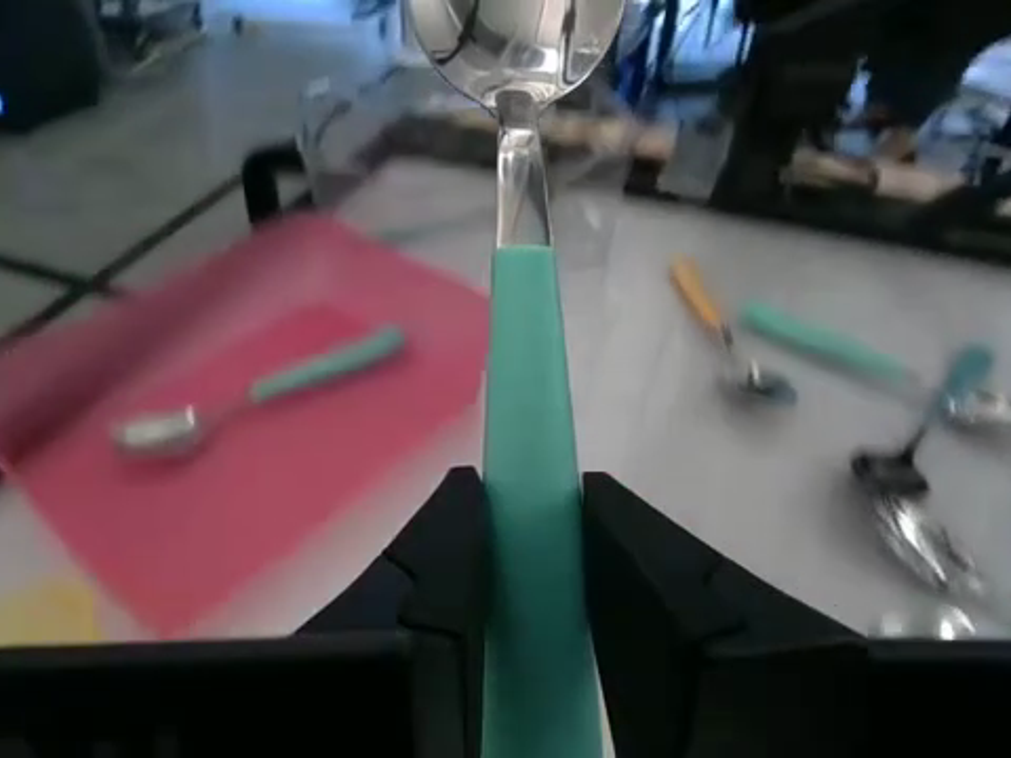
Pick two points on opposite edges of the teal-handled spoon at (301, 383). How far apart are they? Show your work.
Real span ≈ 17.7 cm
Edge pixels: (121, 449), (401, 348)
Span in the image = √((401 − 121)² + (449 − 348)²) = 298 px
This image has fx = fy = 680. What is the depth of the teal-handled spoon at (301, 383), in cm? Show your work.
Distance from the camera = focal length × real span / span in the image = 680 × 17.7 / 298 = 40.4 cm
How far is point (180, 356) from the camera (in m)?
0.450
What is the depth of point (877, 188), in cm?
61.3
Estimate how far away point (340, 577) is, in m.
0.339
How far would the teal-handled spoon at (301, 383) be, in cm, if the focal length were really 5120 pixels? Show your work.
Distance from the camera = focal length × real span / span in the image = 5120 × 17.7 / 298 = 304.1 cm
